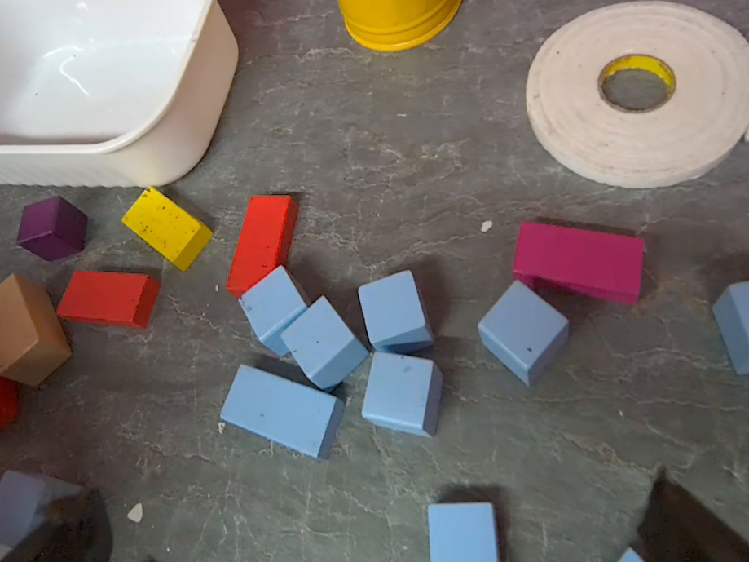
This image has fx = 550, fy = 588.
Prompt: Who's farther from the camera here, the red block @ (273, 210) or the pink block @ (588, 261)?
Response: The red block

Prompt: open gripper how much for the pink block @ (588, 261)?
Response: 3.1 centimetres

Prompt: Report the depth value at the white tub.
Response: 48.1 centimetres

